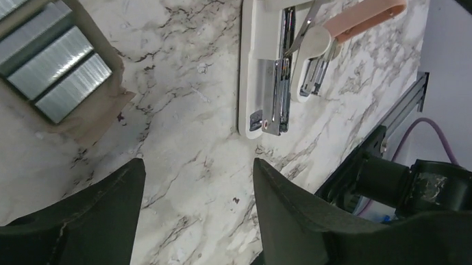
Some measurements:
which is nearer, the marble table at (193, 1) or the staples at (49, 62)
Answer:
staples
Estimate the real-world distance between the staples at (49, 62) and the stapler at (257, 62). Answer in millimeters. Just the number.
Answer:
135
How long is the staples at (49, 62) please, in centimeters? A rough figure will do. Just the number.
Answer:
3
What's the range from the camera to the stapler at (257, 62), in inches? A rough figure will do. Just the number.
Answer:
8
